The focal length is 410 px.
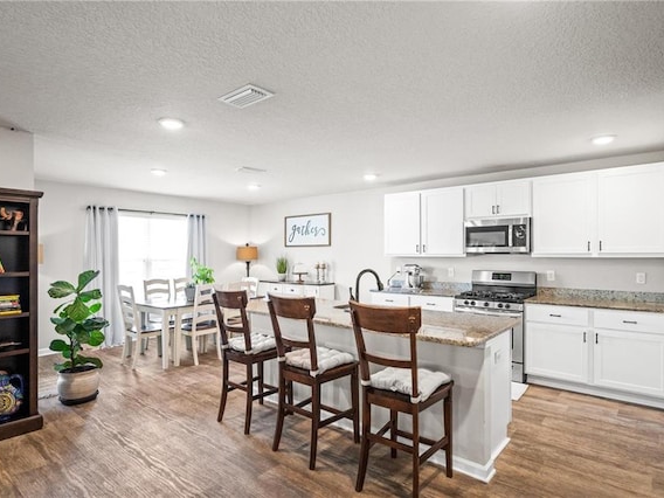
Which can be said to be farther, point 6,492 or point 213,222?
point 213,222

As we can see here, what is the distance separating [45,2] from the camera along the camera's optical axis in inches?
65.5

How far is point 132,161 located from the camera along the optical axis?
177 inches

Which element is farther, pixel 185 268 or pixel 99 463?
pixel 185 268

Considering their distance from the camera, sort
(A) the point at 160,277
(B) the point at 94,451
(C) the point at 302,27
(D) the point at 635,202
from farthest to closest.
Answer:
(A) the point at 160,277 → (D) the point at 635,202 → (B) the point at 94,451 → (C) the point at 302,27

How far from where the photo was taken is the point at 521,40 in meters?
1.99

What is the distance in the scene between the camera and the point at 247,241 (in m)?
8.29

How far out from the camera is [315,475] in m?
2.52

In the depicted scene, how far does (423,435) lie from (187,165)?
3724 millimetres

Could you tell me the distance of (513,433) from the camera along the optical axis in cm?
314

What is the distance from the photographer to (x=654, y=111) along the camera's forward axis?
117 inches

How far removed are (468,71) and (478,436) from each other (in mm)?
2174

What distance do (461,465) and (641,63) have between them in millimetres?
2546

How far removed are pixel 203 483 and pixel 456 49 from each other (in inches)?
111

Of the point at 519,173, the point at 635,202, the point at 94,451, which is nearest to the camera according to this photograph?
the point at 94,451

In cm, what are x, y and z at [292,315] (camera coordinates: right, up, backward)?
(-26, -43, -265)

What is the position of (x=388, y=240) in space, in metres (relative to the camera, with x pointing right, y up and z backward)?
(0.79, 0.12, -5.73)

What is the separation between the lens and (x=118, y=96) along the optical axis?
266 cm

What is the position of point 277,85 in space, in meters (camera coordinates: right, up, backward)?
(-0.34, 1.01, -2.51)

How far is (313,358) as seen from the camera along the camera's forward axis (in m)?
2.60

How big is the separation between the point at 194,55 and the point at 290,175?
10.5 feet

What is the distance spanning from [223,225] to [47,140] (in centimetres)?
425

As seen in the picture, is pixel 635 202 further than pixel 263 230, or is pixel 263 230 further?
pixel 263 230
